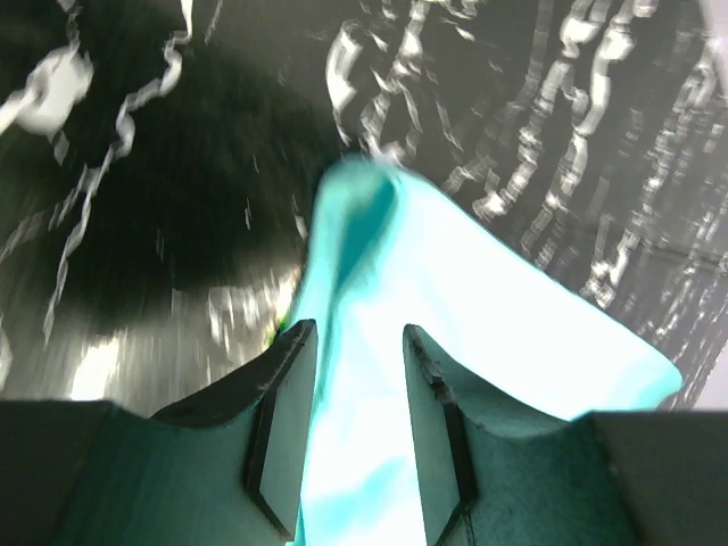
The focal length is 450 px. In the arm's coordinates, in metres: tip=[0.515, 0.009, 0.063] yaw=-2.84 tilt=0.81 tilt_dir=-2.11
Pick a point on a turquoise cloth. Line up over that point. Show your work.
Turquoise cloth: at (423, 239)
Where the gripper would land: (297, 295)
Gap right in the image ≈ 0.059 m
Gap up in the image ≈ 0.016 m
Image right, in the arm's axes = (cos(yaw), sin(yaw)) = (cos(-2.84), sin(-2.84)) = (-0.955, -0.297)
Image up, in the arm's axes = (-sin(yaw), cos(yaw)) = (0.297, -0.955)
Move = gap right × image right + gap up × image up = 0.059 × (-0.955, -0.297) + 0.016 × (0.297, -0.955) = (-0.052, -0.033) m
New position = tip + move = (0.515, 0.009) + (-0.052, -0.033) = (0.463, -0.024) m
Length of the move = √((-0.052)² + (-0.033)²) = 0.062 m
Lined up before the move (within 0.02 m)? 0.062 ≥ 0.02, so no
